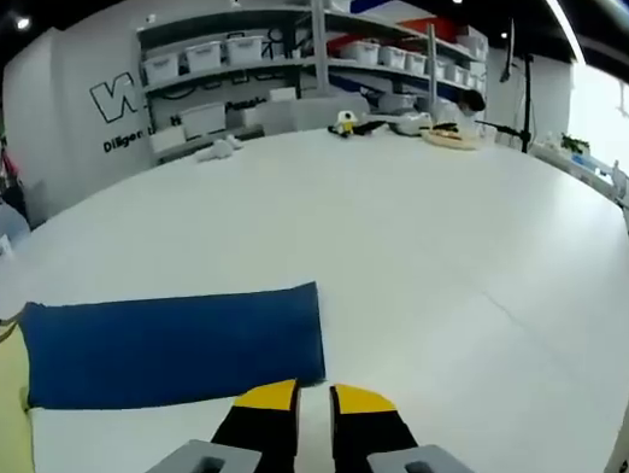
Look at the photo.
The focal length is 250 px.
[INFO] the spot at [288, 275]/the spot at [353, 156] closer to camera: the spot at [288, 275]
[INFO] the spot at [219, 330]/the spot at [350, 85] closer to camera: the spot at [219, 330]
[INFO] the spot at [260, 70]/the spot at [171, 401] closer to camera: the spot at [171, 401]
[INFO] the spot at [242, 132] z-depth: 1.914 meters
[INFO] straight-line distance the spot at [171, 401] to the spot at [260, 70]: 2.812 meters
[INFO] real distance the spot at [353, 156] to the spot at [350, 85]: 2.714 meters
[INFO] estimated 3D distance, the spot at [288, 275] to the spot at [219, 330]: 0.081 meters
